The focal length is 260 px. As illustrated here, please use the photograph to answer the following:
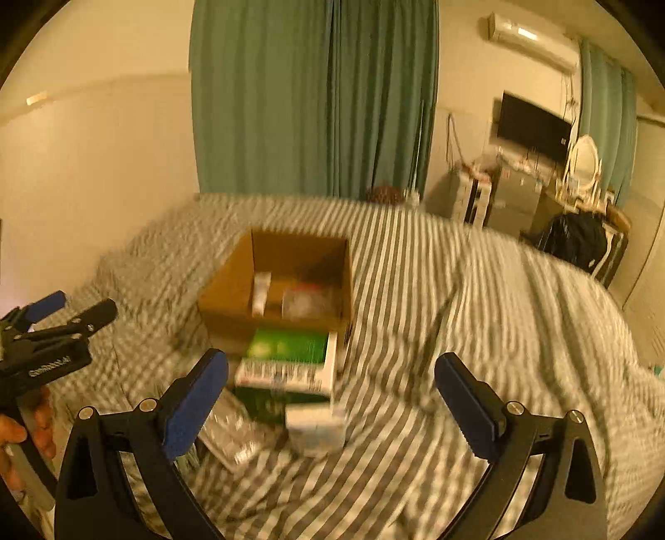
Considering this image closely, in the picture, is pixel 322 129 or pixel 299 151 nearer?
pixel 299 151

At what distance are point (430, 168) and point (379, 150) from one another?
50.3 centimetres

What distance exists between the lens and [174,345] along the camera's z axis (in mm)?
352

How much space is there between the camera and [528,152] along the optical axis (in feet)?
5.000

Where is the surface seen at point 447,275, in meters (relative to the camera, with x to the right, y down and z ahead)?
(0.235, -0.007, 0.491)

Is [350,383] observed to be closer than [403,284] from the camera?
Yes

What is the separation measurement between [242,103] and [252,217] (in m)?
0.747

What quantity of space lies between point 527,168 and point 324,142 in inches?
70.25

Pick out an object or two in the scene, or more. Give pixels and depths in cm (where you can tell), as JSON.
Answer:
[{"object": "open cardboard box", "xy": [227, 297], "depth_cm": 36.1}, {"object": "black bag", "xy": [580, 241]}, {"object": "shiny foil pack", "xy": [233, 436], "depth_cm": 22.6}, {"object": "small white box", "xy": [318, 428], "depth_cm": 18.8}, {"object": "white tube", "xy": [261, 293], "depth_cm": 44.1}, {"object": "green-and-white carton", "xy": [287, 359], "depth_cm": 23.9}]

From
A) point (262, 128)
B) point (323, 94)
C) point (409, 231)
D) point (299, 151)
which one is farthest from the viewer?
point (323, 94)

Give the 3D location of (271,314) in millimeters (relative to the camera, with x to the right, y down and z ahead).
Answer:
(-100, 58, 409)

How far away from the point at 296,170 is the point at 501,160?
1570 mm

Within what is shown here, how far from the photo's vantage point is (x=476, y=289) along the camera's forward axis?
1.480 feet

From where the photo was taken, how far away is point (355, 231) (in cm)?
62.2

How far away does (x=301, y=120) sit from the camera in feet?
5.094

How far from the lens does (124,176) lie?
1.647ft

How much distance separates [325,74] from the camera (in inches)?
68.41

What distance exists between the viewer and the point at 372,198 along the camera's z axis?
2.255 m
